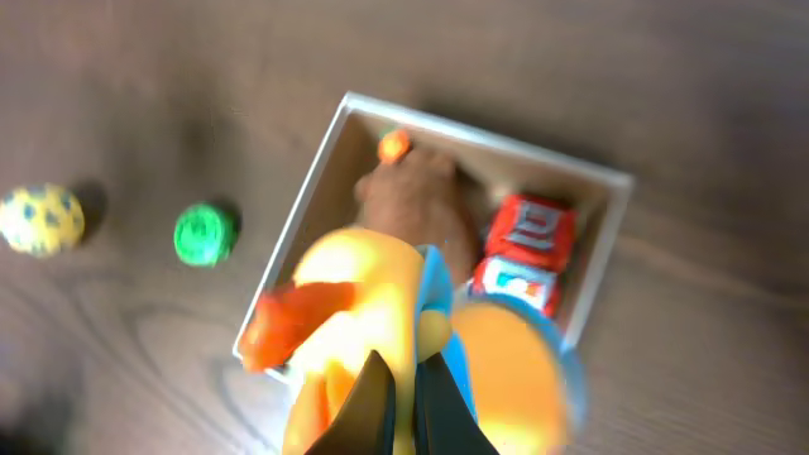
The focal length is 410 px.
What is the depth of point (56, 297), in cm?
42.4
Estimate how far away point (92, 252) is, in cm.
42.4
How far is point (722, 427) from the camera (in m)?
0.279
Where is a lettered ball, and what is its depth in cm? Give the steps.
Position in the image: (41, 209)
Opposite edges: (42, 185), (42, 255)
Size in the image = 255 − 185 = 70 px
Physical size ≈ 6.9 cm
Depth = focal length × physical size / size in the image = 410 × 6.9 / 70 = 40.4 cm
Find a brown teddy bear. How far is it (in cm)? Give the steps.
Position in the image: (413, 210)
Opposite edges: (373, 171), (477, 236)
Size in the image = √((477 − 373)² + (236 − 171)²) = 123 px
Physical size ≈ 8.8 cm
Depth = focal length × physical size / size in the image = 410 × 8.8 / 123 = 29.3 cm
